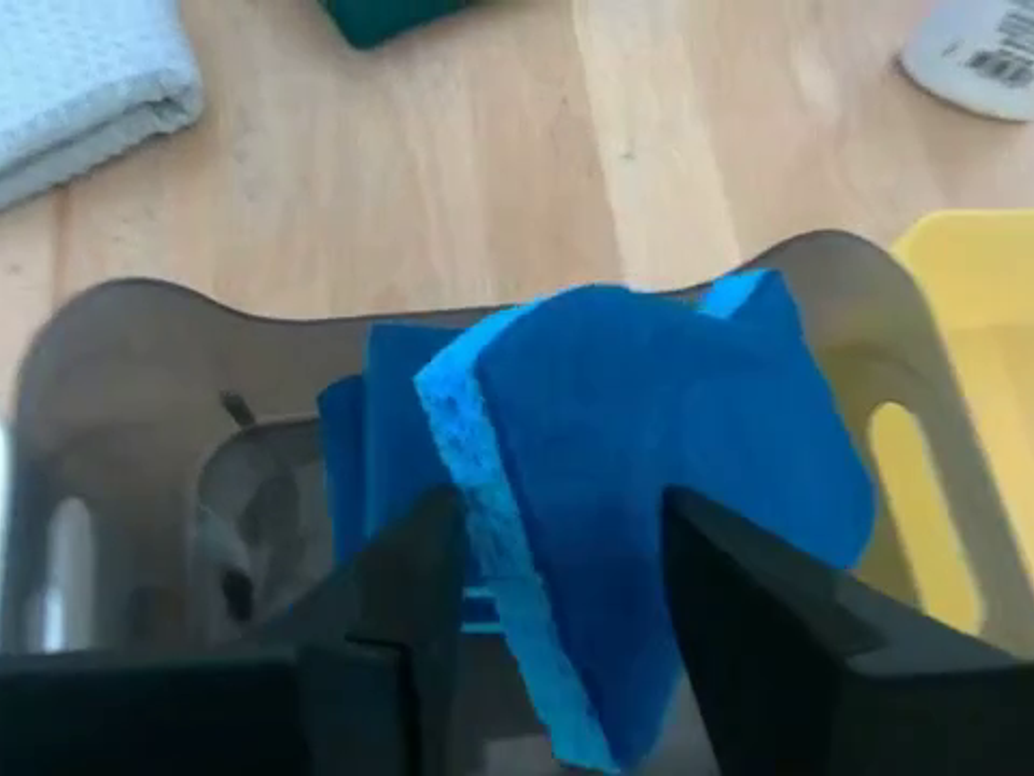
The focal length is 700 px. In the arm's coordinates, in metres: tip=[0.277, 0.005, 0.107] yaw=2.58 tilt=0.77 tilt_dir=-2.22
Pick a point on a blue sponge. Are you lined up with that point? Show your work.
Blue sponge: at (640, 507)
Where the gripper would land, going straight down: (569, 513)
Gap right in the picture ≈ 0.010 m
Gap up in the picture ≈ 0.001 m
Picture right, in the arm's axes = (cos(yaw), sin(yaw)) = (cos(2.58), sin(2.58)) = (-0.846, 0.533)
Picture up, in the arm's axes = (-sin(yaw), cos(yaw)) = (-0.533, -0.846)
Move = gap right × picture right + gap up × picture up = 0.010 × (-0.846, 0.533) + 0.001 × (-0.533, -0.846) = (-0.009, 0.004) m
New position = tip + move = (0.277, 0.005) + (-0.009, 0.004) = (0.268, 0.009) m
Distance to move = √((-0.009)² + 0.004²) = 0.010 m
Lined up (within 0.02 m)? 0.010 < 0.02, so yes
